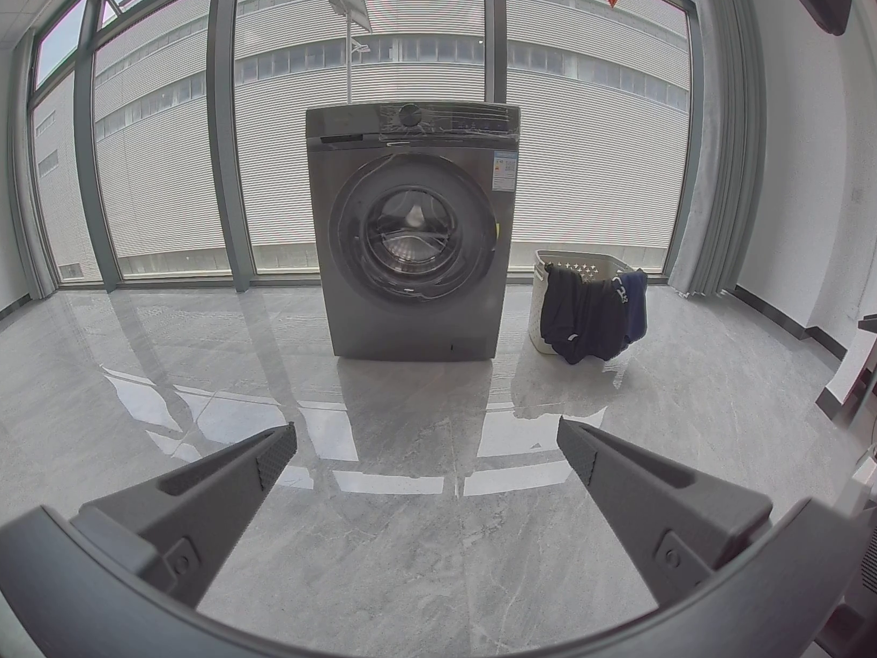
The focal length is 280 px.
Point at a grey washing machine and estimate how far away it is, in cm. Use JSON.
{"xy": [411, 184], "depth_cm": 73.8}
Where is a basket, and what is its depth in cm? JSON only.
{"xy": [594, 267], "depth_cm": 107.9}
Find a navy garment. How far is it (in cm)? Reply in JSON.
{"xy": [633, 281], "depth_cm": 82.3}
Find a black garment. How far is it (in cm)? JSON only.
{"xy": [583, 318], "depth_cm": 87.5}
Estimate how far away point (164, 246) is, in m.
1.56
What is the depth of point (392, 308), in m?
0.90
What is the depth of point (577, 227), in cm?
158.2
